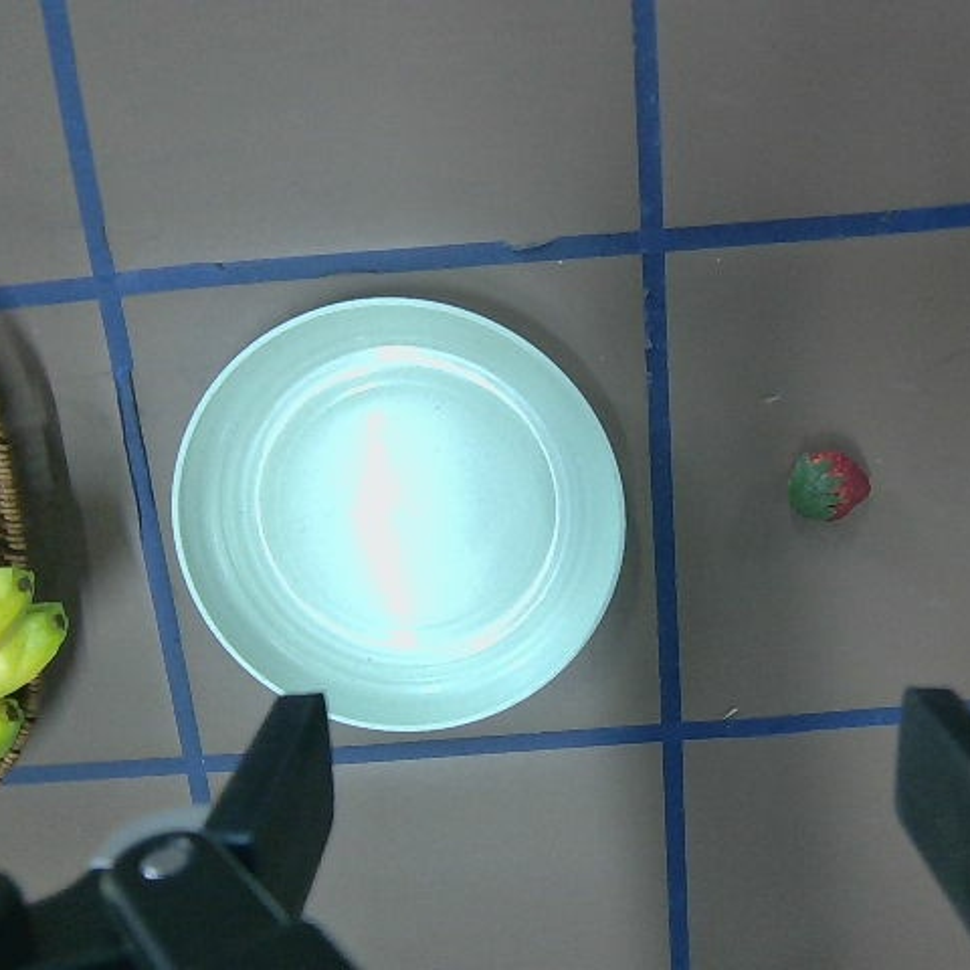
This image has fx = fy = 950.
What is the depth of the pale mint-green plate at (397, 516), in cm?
41.4
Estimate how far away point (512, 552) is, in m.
0.44
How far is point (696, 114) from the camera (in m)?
0.40
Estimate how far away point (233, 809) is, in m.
0.11
